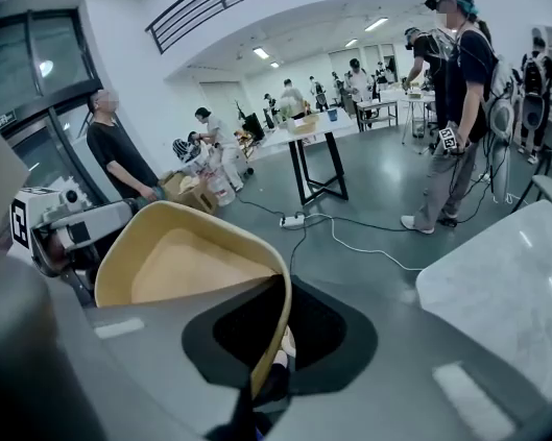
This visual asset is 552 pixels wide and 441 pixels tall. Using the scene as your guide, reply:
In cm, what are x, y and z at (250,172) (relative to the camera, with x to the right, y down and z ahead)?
(-44.8, -83.6, 267.1)

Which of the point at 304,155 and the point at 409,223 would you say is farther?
the point at 304,155

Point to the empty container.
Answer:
(181, 262)

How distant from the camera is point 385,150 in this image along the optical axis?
1.671 meters

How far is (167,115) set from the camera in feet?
7.083

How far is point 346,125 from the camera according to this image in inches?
33.46

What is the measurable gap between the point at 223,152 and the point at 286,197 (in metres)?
1.270

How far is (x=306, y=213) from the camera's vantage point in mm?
1496

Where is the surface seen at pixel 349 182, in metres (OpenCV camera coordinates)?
(0.776, -0.389, 1.538)

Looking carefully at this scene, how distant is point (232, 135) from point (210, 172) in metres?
0.727

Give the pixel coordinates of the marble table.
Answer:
[525,302]

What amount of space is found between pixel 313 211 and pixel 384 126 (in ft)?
7.981

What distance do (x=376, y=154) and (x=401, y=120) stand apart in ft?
5.193

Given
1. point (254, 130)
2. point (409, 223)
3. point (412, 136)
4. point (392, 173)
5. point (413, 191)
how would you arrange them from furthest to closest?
point (254, 130), point (412, 136), point (392, 173), point (413, 191), point (409, 223)

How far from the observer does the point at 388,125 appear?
7.436 feet

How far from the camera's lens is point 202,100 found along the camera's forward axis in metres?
3.057

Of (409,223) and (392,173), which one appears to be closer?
(409,223)

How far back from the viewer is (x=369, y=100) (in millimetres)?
2071

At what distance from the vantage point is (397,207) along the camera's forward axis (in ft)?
3.573
